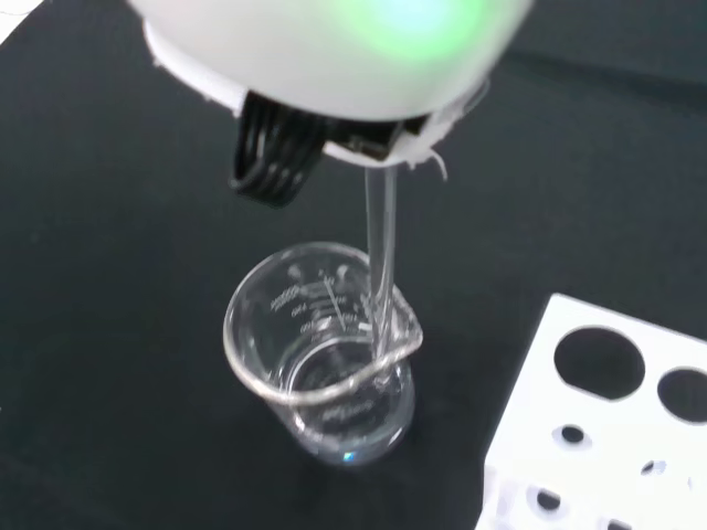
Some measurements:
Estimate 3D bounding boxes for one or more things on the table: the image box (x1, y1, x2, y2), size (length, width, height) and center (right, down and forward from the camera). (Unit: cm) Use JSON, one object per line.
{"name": "clear glass beaker", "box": [223, 243, 423, 465], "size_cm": [6.5, 6.5, 9.8], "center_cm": [-0.8, 4.5, 29.5]}

